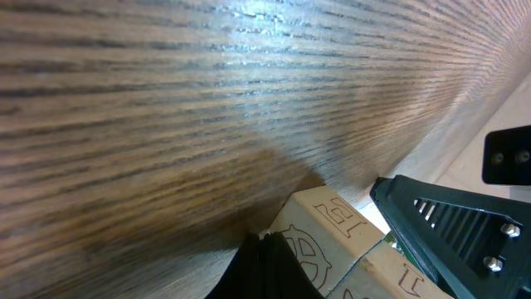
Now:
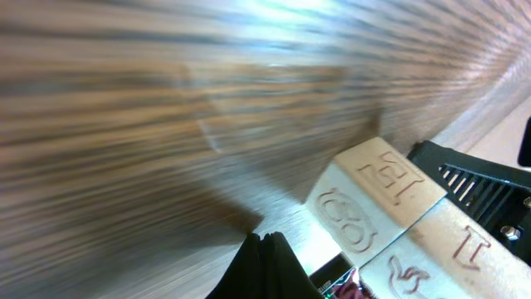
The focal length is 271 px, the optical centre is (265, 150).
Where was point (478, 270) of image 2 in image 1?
[418, 296]
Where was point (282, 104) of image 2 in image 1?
[231, 182]
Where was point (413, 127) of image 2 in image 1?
[376, 161]
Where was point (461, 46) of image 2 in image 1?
[398, 96]
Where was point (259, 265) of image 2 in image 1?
on the gripper
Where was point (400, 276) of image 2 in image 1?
out of view
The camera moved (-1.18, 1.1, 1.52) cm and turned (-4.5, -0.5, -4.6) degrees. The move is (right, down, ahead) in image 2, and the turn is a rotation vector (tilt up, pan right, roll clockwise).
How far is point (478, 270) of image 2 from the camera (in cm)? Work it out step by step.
Match in image 1: (418, 296)
Lens distortion: small
Without the rotation = (418, 296) rotated by (4.5, 0.5, 4.6) degrees = (404, 281)
Disparity in x = 404 − 478 = -74 px
Pixels from centre = 404 − 265 = 139 px
Depth = (focal length × move right − pixels from centre × move ahead) ÷ disparity = (271 × (-1.18) − 139 × 1.52) ÷ (-74) = (-319.78 − 211.28) ÷ (-74) = -531.06 ÷ (-74) = 7.2 cm
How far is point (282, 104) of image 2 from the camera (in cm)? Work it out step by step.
Match in image 1: (231, 182)
Lens distortion: small
Without the rotation = (231, 182) rotated by (4.5, 0.5, 4.6) degrees = (232, 158)
Disparity in y = 158 − 104 = 54 px
Pixels from centre = 158 − 150 = 8 px
Depth = (focal length × move down − pixels from centre × move ahead) ÷ disparity = (271 × 1.1 − 8 × 1.52) ÷ 54 = (298.1 − 12.16) ÷ 54 = 285.94 ÷ 54 = 5.3 cm
